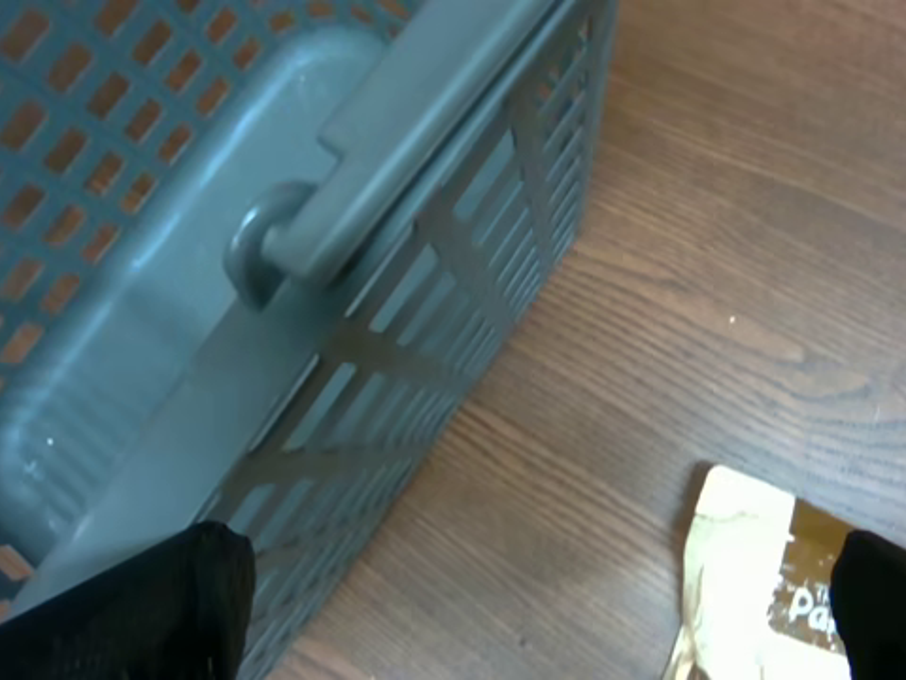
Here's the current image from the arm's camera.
TCP to the grey basket @ (140, 257) along tool axis (centimeters): 29.8
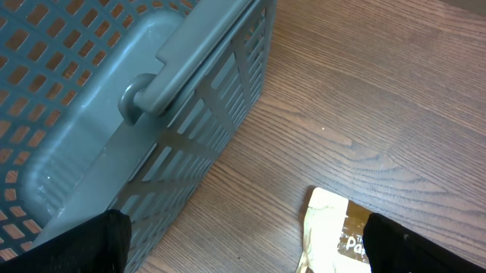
TCP to the grey plastic basket @ (108, 84) along tool axis (centimeters): 31.6
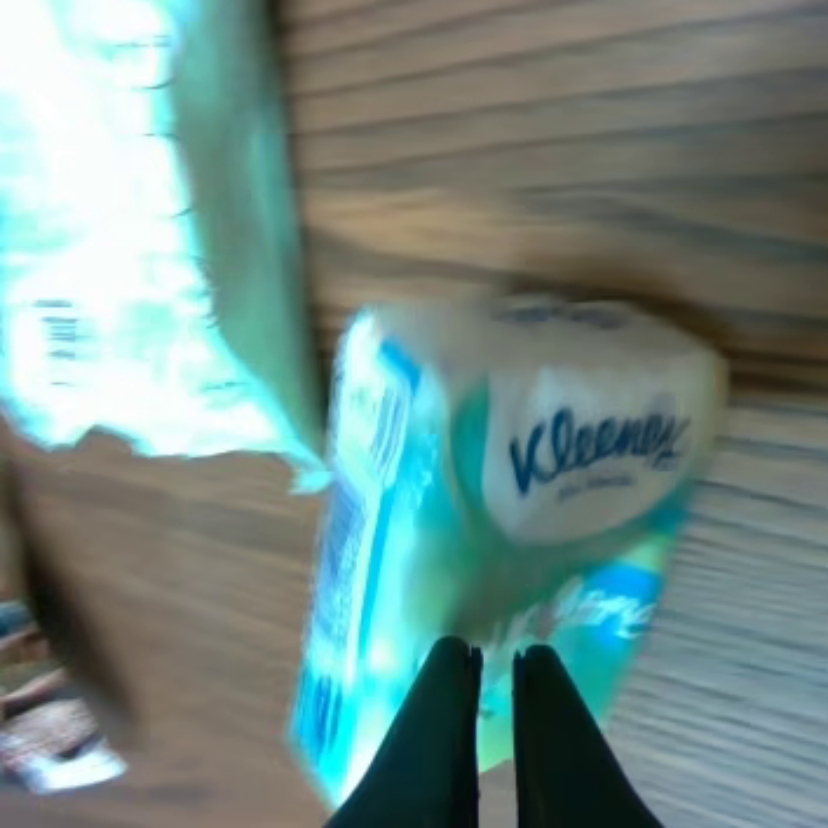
TCP to the Kleenex tissue pack @ (528, 406) along tool axis (centimeters): 1.1
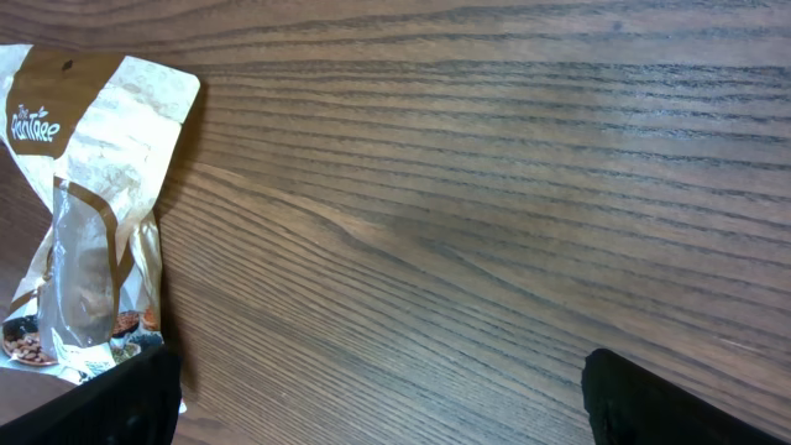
TCP to the packet @ (97, 105) along tool axis (centimeters): 13.7
